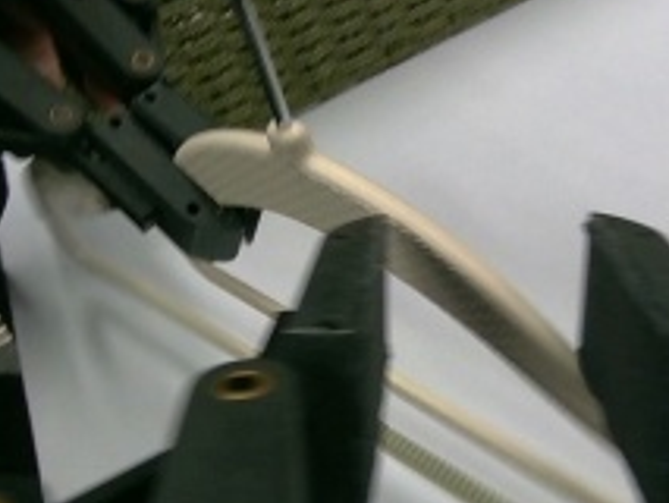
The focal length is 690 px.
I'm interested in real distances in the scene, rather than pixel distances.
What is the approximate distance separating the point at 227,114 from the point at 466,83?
0.133 metres

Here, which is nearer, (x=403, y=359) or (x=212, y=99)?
(x=403, y=359)

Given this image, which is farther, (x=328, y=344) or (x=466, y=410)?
(x=466, y=410)

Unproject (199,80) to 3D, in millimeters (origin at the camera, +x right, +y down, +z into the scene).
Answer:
(-69, -90, 367)

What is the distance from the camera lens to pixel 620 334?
82 millimetres

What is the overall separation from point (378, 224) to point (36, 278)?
11.94 inches

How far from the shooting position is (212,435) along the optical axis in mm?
66

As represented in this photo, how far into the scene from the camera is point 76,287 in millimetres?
353

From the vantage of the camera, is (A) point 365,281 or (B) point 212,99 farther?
(B) point 212,99

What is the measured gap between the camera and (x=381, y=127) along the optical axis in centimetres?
37.0

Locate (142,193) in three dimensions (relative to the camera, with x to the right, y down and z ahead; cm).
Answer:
(-4.3, -1.4, 16.5)

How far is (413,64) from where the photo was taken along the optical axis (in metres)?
0.405

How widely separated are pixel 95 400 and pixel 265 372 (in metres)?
0.244

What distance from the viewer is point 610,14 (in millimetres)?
386

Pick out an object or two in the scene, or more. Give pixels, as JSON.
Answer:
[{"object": "hanger", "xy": [284, 174]}]

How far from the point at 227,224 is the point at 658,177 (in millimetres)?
206

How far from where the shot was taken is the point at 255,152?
5.57 inches

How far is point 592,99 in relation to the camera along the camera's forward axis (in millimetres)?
335
